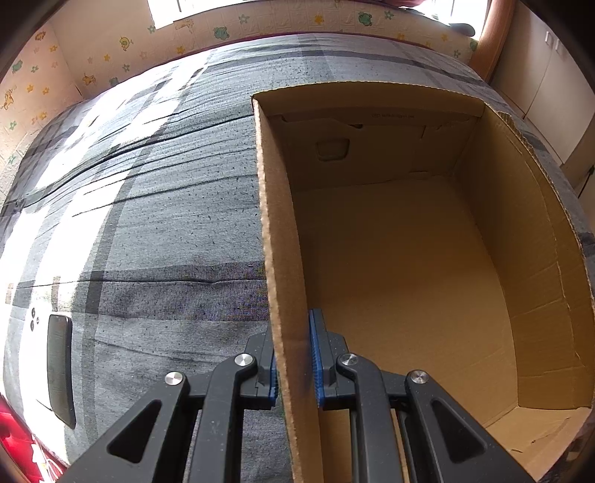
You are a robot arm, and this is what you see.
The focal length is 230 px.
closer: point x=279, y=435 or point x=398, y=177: Point x=279, y=435
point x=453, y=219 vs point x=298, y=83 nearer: Point x=453, y=219
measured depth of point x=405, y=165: 20.1cm
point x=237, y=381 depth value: 6.9cm
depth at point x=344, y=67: 37.5cm
